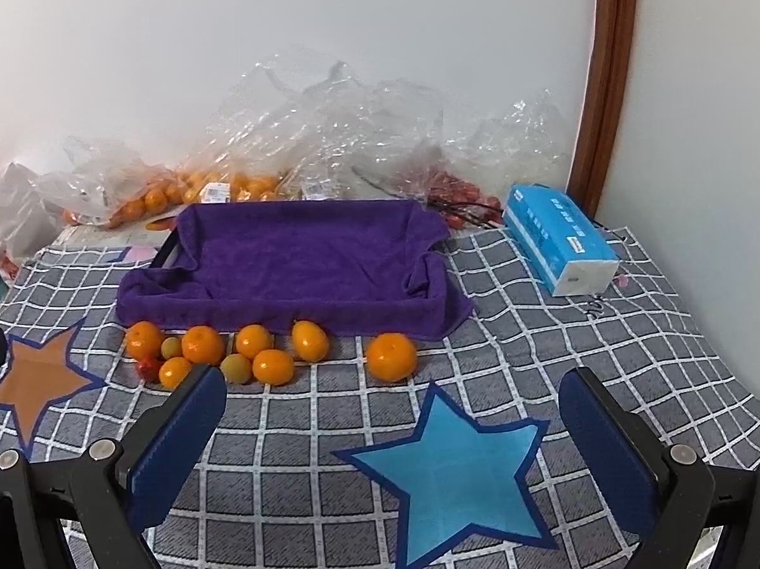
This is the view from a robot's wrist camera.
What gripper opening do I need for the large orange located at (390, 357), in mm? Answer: 42 millimetres
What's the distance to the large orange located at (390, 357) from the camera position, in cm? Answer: 31.4 centimetres
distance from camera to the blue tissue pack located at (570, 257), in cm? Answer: 38.7 centimetres
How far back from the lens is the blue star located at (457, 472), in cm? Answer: 25.3 centimetres
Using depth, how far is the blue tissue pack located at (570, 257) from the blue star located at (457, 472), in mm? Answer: 251 millimetres
